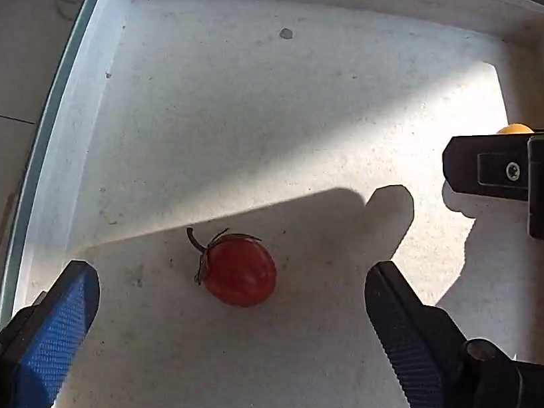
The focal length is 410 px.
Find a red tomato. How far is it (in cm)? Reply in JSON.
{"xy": [236, 270], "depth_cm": 11.5}
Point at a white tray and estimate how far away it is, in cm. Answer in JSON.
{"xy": [277, 90], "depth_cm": 15.6}
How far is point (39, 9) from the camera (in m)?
0.947
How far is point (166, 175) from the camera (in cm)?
14.8
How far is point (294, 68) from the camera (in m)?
0.159
